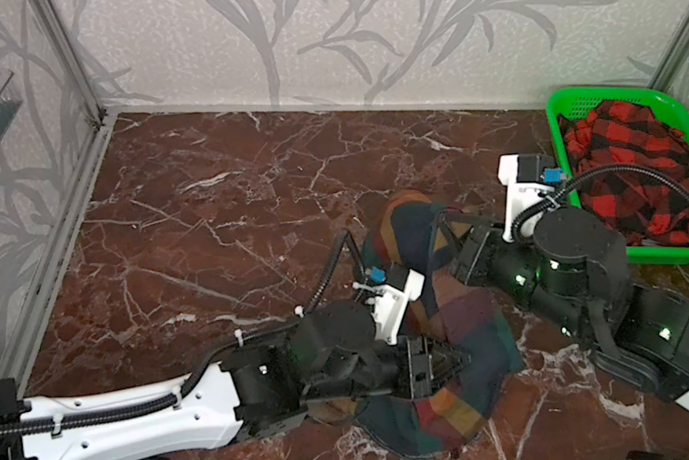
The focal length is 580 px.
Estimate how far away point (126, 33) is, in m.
1.14
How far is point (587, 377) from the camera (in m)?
0.89
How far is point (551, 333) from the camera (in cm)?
93.2
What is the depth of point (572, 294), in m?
0.50
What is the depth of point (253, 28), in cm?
113.5
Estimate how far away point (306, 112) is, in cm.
124.6
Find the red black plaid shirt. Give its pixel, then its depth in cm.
(599, 138), 110.4 cm
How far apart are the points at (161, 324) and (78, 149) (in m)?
0.50
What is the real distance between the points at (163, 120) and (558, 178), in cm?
90.8
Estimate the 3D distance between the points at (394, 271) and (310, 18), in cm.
61.4
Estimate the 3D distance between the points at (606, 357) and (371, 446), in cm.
44.3
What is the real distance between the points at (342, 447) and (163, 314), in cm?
35.8
